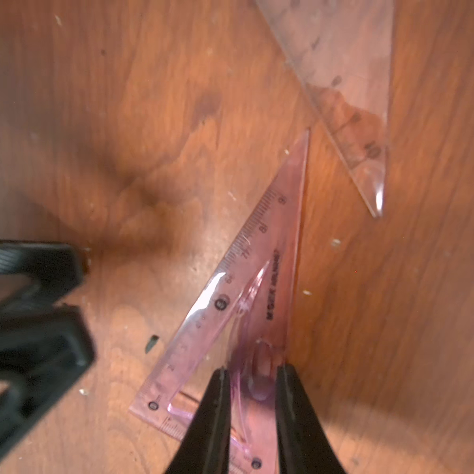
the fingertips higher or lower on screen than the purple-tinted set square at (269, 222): Lower.
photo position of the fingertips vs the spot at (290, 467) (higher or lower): Higher.
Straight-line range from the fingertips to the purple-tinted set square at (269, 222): 56 mm.
